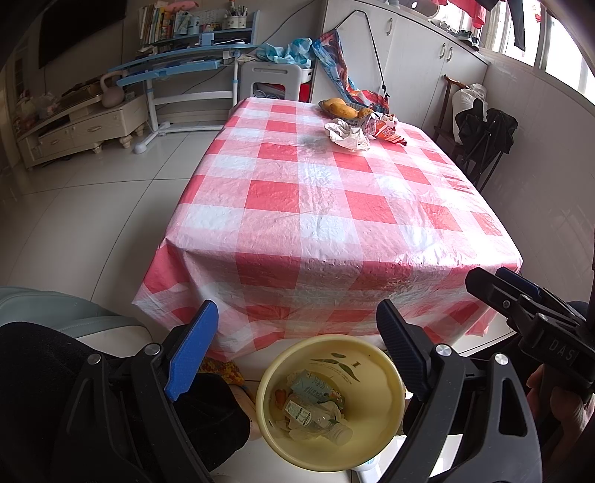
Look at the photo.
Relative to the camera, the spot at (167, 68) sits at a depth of 0.699 m.
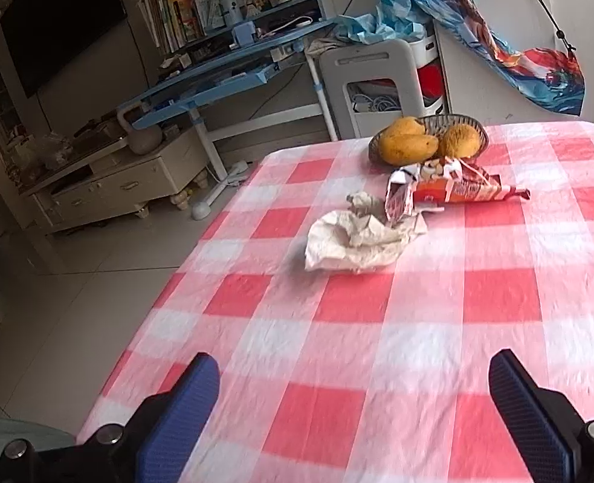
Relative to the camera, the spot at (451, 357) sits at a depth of 0.212 m.
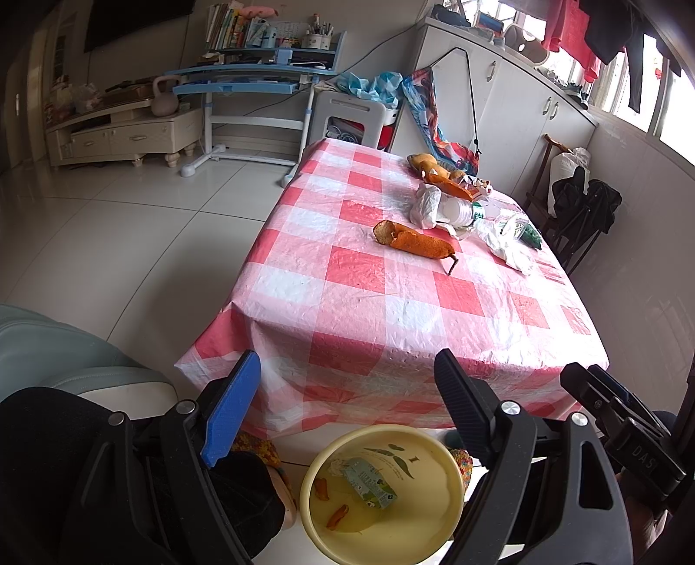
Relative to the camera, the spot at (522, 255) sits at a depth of 0.356 m.
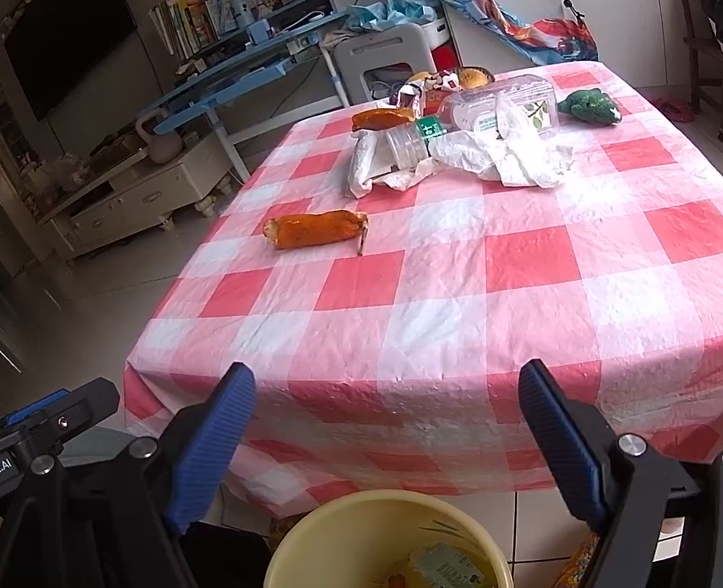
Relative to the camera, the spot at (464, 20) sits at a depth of 1.011 m.
